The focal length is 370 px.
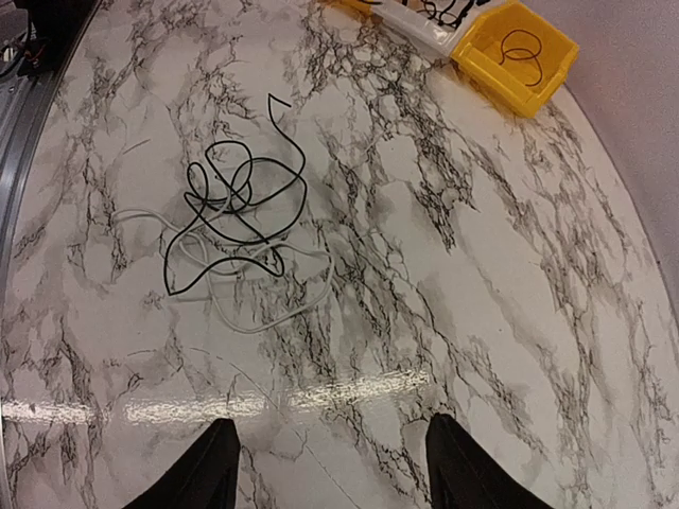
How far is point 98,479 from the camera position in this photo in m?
0.18

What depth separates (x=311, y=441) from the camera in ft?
0.73

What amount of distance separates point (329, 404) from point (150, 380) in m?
0.12

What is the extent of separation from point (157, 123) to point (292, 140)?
133 millimetres

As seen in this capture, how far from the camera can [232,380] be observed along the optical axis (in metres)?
0.23

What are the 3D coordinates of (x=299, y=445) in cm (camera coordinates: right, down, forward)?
(-2.1, 12.9, 22.0)

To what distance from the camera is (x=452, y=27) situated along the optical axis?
1.442 ft

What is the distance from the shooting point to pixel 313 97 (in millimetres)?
346

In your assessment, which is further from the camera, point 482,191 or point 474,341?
point 482,191

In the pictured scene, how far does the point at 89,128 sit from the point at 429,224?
13.34 inches

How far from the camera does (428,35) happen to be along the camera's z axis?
37.6cm

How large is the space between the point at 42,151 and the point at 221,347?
0.899ft

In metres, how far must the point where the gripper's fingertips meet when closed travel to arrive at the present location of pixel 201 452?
0.04

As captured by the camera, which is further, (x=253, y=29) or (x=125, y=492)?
(x=253, y=29)

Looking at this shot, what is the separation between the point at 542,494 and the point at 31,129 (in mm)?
604

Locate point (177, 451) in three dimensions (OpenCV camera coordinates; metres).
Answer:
(-0.102, 0.133, 0.205)

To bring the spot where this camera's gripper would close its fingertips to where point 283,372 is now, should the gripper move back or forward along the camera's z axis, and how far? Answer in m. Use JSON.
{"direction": "forward", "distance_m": 0.145}

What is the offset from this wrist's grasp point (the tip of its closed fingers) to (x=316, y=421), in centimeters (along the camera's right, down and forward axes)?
(-1.1, 6.2, 13.4)

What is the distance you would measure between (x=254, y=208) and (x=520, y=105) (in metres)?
0.31

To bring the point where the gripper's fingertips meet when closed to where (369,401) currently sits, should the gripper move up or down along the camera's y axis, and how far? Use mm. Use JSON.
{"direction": "down", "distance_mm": 52}

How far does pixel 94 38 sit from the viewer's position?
356 mm

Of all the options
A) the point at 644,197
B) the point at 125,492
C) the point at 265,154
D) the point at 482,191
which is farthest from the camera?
the point at 644,197

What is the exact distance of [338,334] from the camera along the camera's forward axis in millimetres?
255

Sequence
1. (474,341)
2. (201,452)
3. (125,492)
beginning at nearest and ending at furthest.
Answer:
(201,452) < (125,492) < (474,341)

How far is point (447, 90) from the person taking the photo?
1.260 ft

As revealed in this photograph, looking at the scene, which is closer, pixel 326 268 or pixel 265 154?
pixel 326 268

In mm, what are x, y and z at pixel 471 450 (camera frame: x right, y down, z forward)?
(32, 45, 71)
